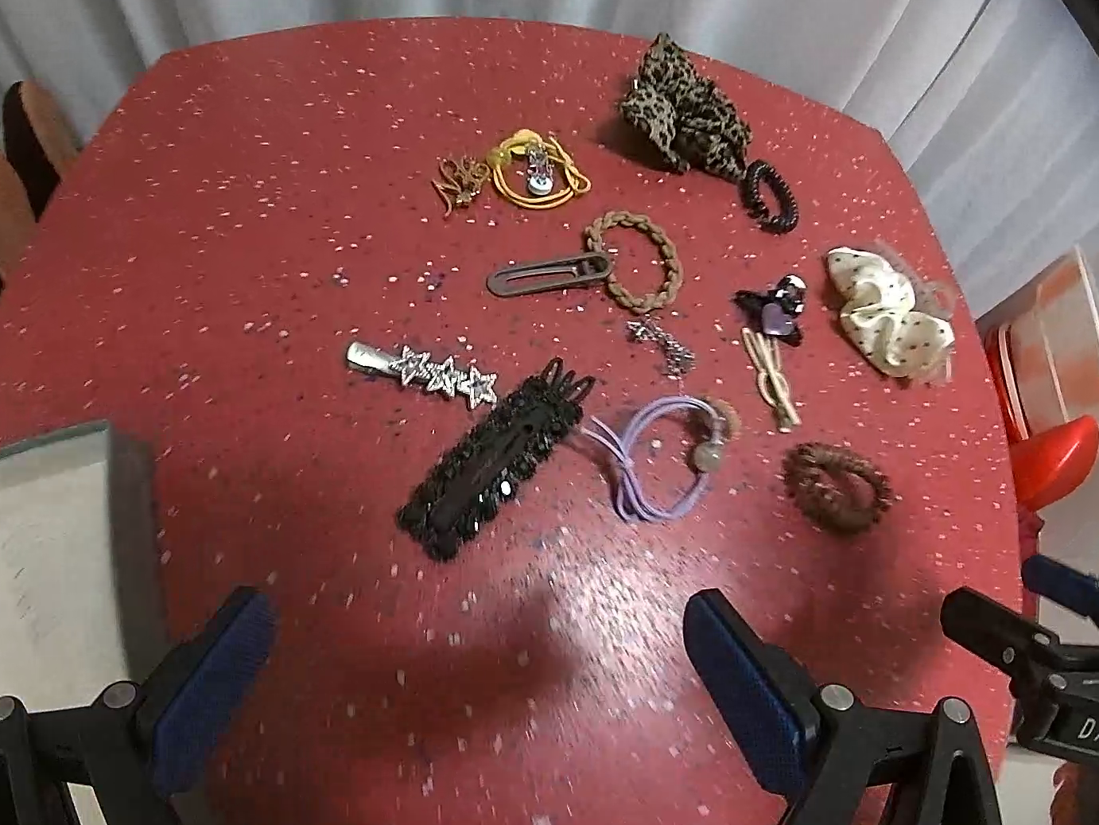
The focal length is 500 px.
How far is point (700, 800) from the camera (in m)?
0.16
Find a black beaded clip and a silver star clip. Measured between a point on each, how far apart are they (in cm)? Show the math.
Black beaded clip: at (496, 468), depth: about 18.5 cm
Silver star clip: at (438, 375), depth: about 19.7 cm
Difference in the image plane: about 4.3 cm
Depth difference = 19.7 - 18.5 = 1.2 cm
Straight-line distance = sqrt(difference in the image plane^2 + depth difference^2) = sqrt(4.3^2 + 1.2^2) = 4.5 cm
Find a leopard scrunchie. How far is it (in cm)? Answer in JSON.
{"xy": [683, 110], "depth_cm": 23.1}
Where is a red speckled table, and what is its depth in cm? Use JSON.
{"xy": [313, 241], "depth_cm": 22.3}
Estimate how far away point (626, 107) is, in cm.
22.0
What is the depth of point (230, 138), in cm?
24.8
